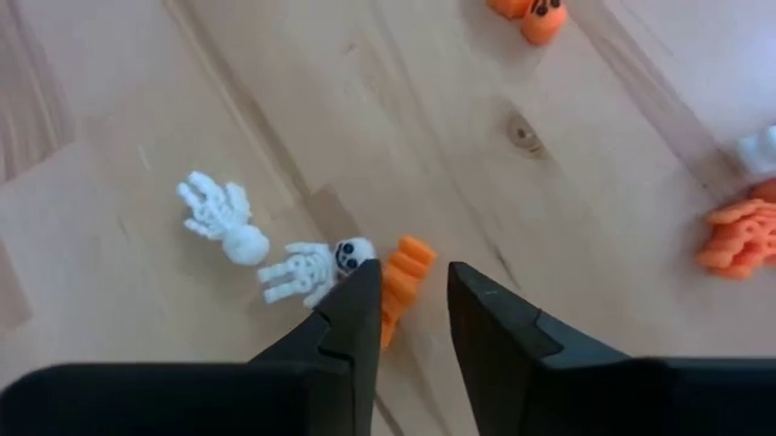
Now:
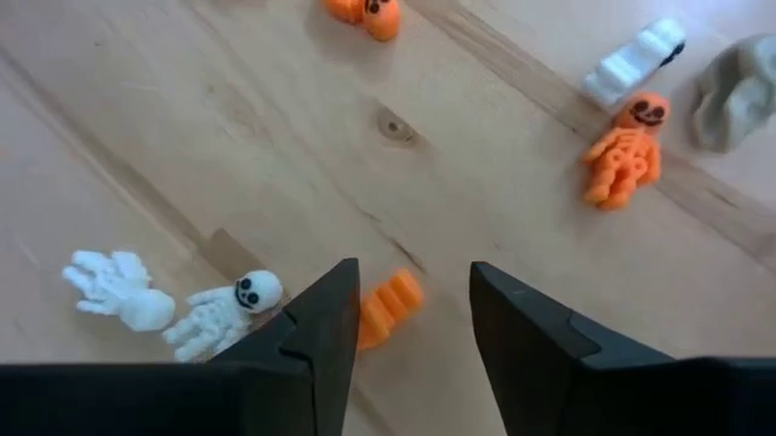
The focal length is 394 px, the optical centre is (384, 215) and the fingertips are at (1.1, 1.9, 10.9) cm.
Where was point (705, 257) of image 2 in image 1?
out of view
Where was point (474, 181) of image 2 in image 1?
[588, 209]
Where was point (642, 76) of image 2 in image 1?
out of view
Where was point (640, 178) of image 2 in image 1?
[769, 257]
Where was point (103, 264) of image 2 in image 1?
[216, 191]
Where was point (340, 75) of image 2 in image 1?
[481, 68]
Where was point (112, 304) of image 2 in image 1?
[216, 230]
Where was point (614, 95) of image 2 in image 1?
[769, 165]
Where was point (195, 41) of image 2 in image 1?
out of view
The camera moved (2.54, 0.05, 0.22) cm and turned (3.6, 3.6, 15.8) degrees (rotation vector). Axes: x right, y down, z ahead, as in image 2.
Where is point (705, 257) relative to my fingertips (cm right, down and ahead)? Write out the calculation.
Match in image 1: out of view, so can't triangulate
Depth by eye ≈ 11.2 cm
Right of the camera ≈ 9.3 cm
Down from the camera ≈ 1.2 cm
From the fingertips = (right, down, depth) − fingertips = (9.3, 1.2, 11.2) − (1.1, 1.9, 10.9) = (8.2, -0.7, 0.3) cm
If I closed now, would that point be between the fingertips? no
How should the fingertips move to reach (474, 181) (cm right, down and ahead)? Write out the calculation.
Match in image 1: (588, 209)
Lens distortion: small
With the camera's turn undone = (588, 209) rotated by (-3.6, -3.6, -15.8) degrees = (552, 183)
Parallax in x = 552 − 474 = 78 px
Pixels from centre = 552 − 384 = 168 px
Depth = (focal length × move right − pixels from centre × move ahead) ÷ parallax = (394 × 2.54 − 168 × 0.22) ÷ 78 = (1000.76 − 36.96) ÷ 78 = 963.8 ÷ 78 = 12.4 cm
Right of the camera = (x − centre x) × depth ÷ focal length = (474 − 384) × 12.4 ÷ 394 = 2.8 cm
Down from the camera = (y − centre y) × depth ÷ focal length = (181 − 215) × 12.4 ÷ 394 = -1.1 cm
From the fingertips = (right, down, depth) − fingertips = (2.8, -1.1, 12.4) − (1.1, 1.9, 10.9) = (1.7, -3.0, 1.5) cm
If I closed now, would that point be between the fingertips? no
